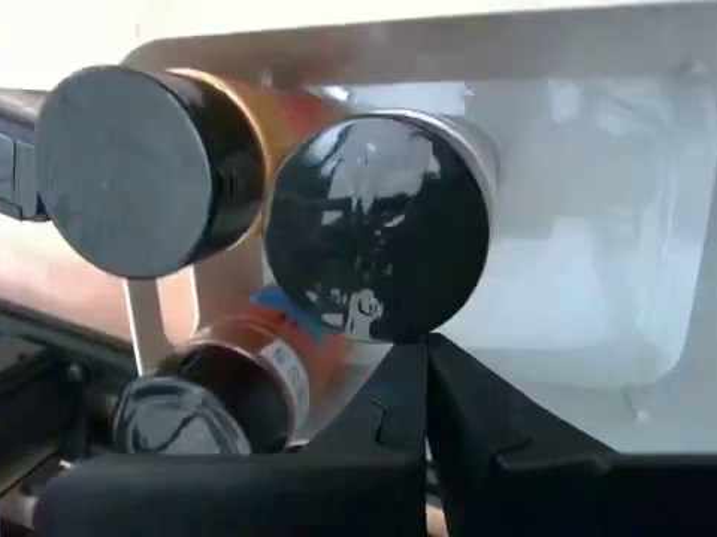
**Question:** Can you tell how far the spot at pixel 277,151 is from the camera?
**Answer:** 11.5cm

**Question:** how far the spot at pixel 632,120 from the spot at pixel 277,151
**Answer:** 13.3cm

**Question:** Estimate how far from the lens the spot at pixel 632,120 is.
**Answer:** 17.1cm

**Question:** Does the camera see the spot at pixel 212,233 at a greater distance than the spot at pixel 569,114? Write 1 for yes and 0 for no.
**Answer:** 0

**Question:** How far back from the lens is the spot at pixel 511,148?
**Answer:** 18.4cm

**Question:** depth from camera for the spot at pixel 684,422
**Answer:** 19.5cm

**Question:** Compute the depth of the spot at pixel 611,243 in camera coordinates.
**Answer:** 18.5cm

